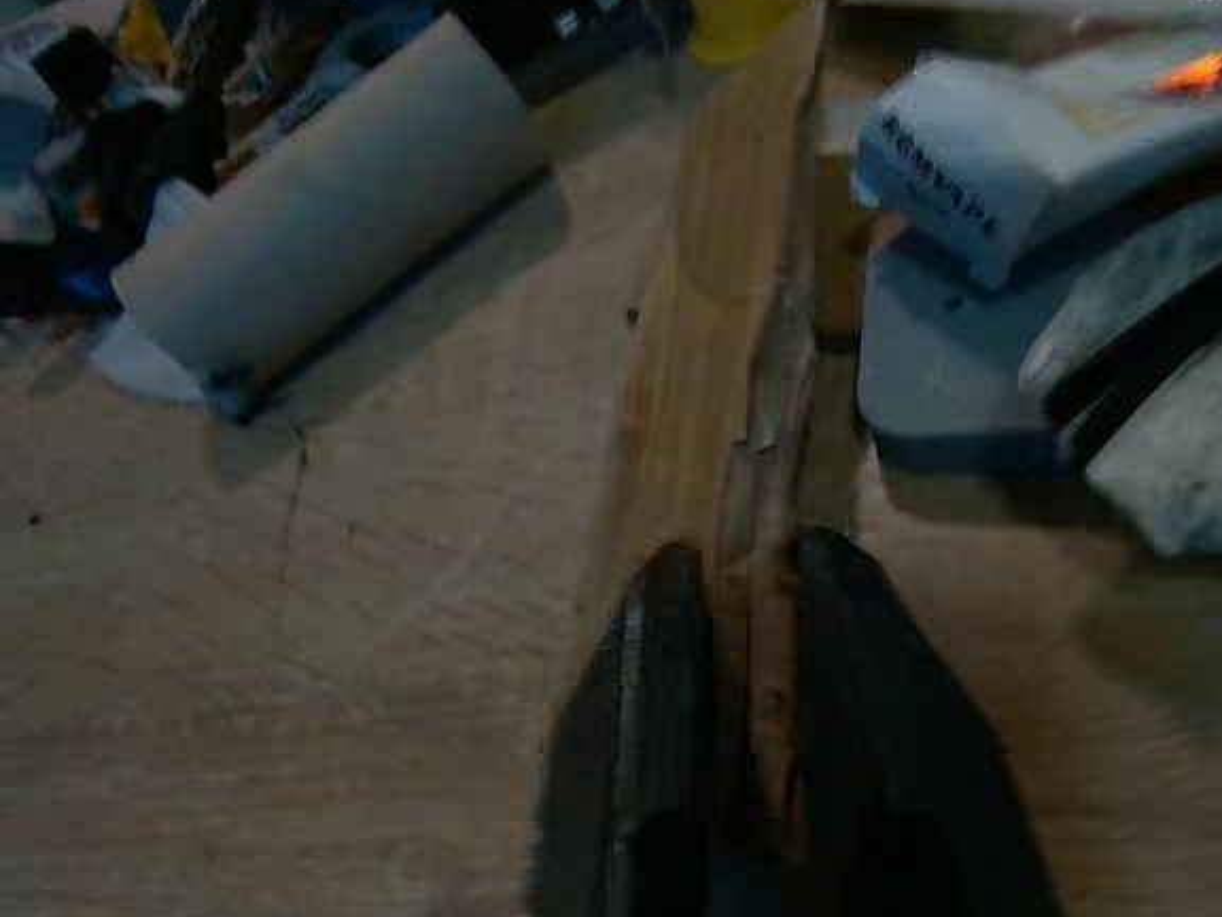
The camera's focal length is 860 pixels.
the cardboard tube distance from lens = 21.9 centimetres.
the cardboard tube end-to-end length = 10.6 centimetres.
